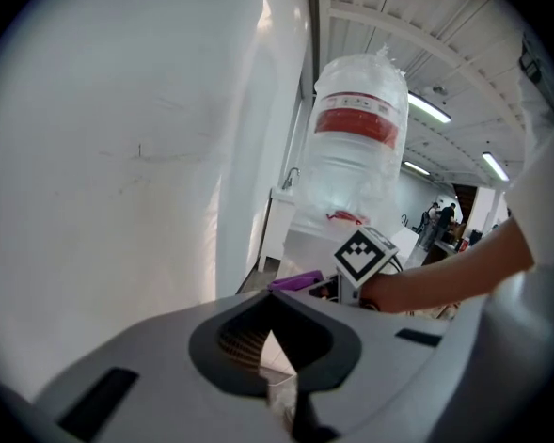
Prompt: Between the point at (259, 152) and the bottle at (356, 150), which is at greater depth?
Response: the point at (259, 152)

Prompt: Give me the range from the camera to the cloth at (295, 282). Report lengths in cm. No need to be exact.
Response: 26 cm

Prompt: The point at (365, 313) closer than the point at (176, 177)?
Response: yes

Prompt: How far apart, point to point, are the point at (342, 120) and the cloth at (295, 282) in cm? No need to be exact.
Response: 35 cm

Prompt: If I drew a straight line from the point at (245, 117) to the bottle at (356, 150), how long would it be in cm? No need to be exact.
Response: 40 cm

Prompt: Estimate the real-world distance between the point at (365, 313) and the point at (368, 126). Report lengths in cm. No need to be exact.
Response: 33 cm

